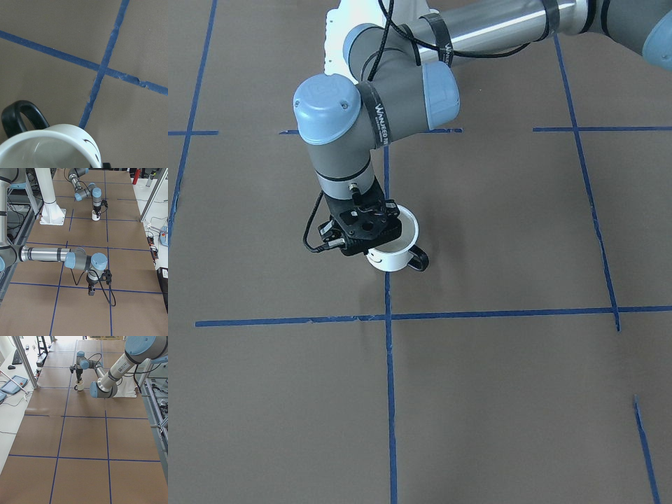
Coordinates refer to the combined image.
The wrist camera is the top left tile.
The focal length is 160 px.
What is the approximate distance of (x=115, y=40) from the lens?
21.8 cm

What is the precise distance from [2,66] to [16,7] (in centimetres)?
8.7

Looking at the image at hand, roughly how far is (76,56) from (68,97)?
0.056m

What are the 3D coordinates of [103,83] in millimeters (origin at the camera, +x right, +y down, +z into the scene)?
(25, -1, 212)

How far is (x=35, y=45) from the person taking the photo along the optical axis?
0.226 meters

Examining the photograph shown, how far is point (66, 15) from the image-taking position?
0.228 metres

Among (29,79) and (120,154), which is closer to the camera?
(120,154)

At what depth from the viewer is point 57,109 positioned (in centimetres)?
21.3

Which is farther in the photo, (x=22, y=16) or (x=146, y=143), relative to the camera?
(x=22, y=16)

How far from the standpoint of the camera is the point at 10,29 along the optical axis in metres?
0.231

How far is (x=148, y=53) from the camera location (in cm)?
21.2

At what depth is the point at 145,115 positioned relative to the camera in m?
0.203

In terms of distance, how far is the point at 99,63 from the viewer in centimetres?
21.6

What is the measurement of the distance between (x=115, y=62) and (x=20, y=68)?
12.8 cm

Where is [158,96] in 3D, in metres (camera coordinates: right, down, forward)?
(0.095, 0.016, 0.205)

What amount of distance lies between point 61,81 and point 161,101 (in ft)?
0.431

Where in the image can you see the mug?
(44, 149)
